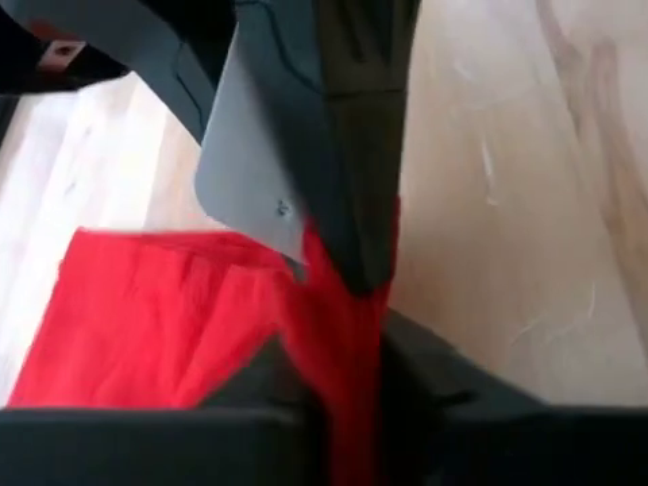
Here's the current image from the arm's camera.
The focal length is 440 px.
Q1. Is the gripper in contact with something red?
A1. Yes, it is.

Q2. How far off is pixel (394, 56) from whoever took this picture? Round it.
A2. Pixel (394, 56) sits about 8 cm away.

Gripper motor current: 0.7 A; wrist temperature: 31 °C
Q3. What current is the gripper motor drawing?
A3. The gripper motor is drawing 0.7 A.

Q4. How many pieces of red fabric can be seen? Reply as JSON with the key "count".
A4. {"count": 1}

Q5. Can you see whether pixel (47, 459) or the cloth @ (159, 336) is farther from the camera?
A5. Farther: the cloth @ (159, 336)

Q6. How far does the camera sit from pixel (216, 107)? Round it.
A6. Around 7 cm.

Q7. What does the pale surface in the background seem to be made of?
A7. It seems to be made of wood.

